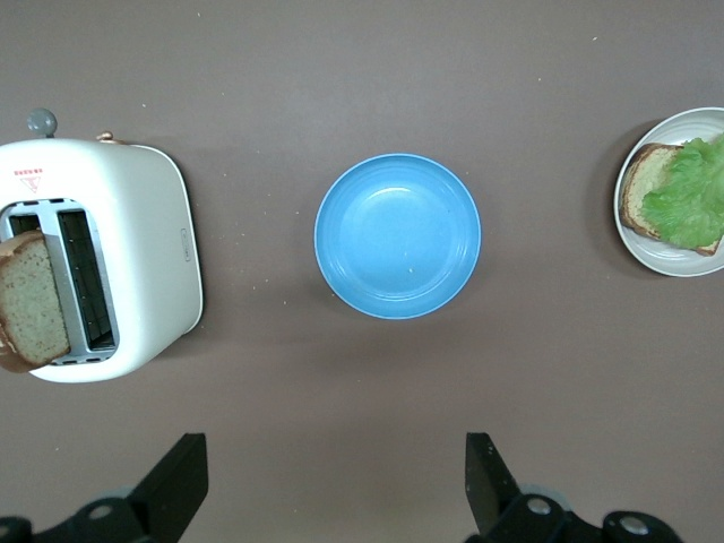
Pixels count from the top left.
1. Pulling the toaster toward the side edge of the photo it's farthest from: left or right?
right
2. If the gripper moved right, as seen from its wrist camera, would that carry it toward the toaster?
no
